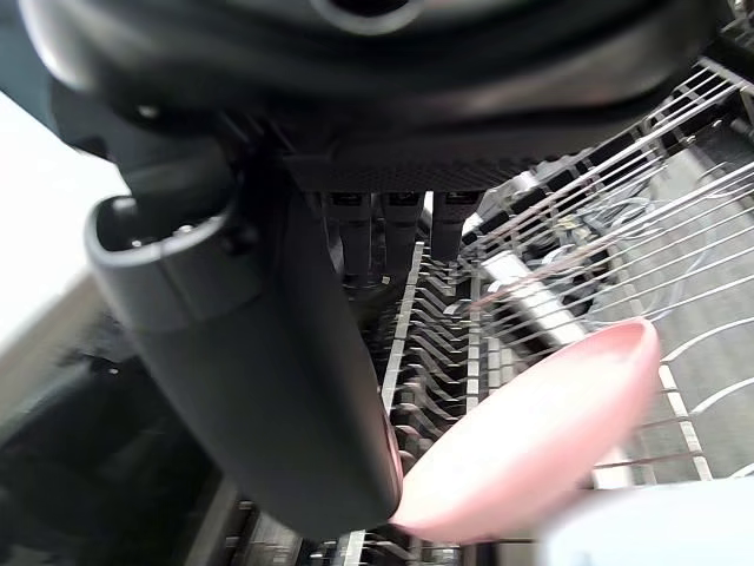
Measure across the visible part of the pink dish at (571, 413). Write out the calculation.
Actual span ≈ 16.5 cm
Edge pixels: (421, 537), (659, 343)
Apparent span = √((659 − 421)² + (537 − 343)²) = 307 px
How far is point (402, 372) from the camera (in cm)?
40.6
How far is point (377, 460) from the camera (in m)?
0.084
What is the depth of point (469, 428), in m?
0.298
